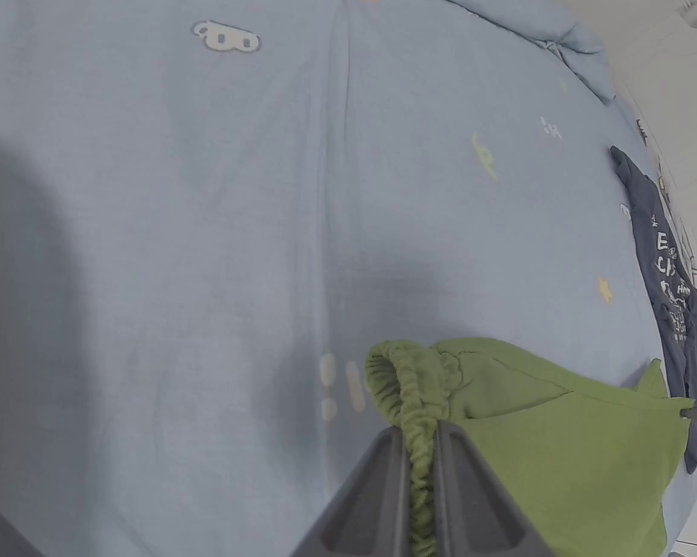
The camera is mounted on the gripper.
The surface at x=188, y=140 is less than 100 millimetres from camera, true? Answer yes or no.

No

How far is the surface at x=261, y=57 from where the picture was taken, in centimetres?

That's 19.9 centimetres.

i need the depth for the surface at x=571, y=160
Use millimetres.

348 millimetres or so.

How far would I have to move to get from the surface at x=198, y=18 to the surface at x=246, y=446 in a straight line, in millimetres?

Approximately 285 millimetres.

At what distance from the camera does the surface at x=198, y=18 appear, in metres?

That's 0.189 metres.

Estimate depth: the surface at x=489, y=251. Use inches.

Somewhere near 8.9 inches.

